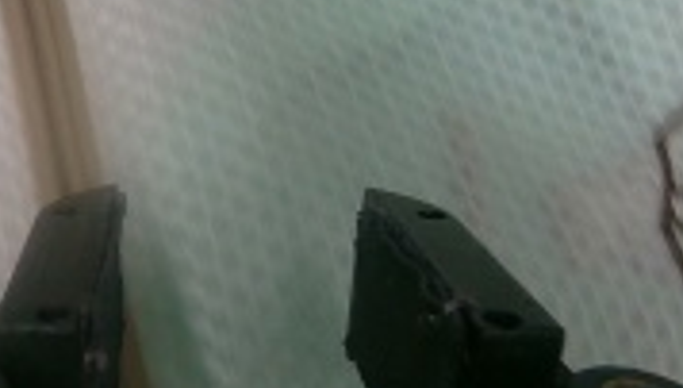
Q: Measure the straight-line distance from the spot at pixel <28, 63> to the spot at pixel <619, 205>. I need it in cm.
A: 10.3
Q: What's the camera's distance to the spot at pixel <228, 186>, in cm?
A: 13.9
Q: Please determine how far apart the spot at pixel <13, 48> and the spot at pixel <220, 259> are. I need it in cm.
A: 5.1
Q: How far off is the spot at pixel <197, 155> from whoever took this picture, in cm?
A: 13.9
